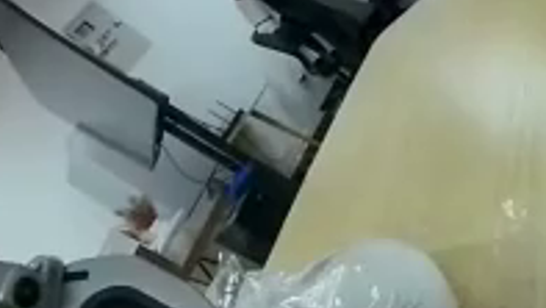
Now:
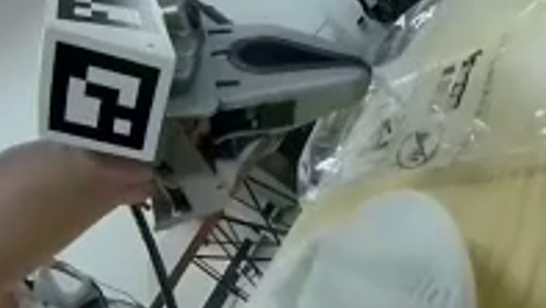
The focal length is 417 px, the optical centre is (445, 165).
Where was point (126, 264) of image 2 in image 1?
out of view
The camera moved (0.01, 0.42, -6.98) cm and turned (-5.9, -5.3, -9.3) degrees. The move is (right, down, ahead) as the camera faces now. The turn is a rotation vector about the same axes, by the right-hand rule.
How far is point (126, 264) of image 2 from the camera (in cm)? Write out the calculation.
Match in image 1: out of view, so can't triangulate
Depth by eye ≈ 240.5 cm
